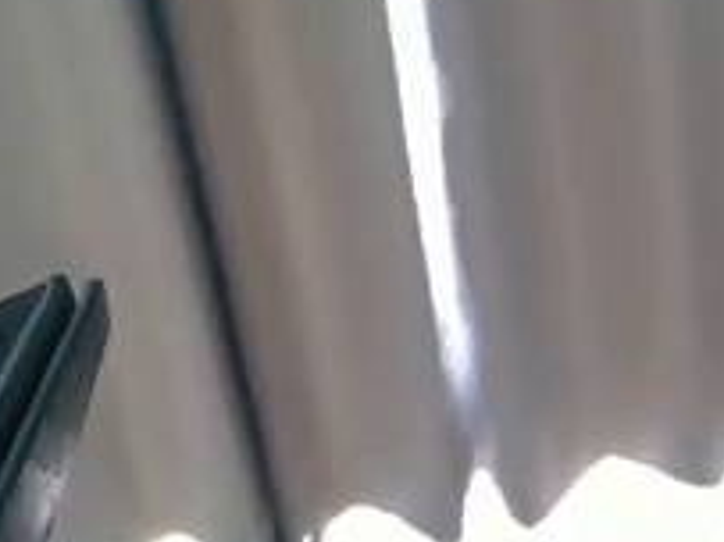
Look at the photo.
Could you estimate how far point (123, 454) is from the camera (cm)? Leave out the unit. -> 115
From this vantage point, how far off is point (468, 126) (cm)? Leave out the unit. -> 100
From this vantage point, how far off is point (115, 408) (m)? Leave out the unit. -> 1.12
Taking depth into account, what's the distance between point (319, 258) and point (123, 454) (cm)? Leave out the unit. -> 28
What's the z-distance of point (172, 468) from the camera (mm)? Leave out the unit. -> 1144
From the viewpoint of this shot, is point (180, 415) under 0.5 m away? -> No
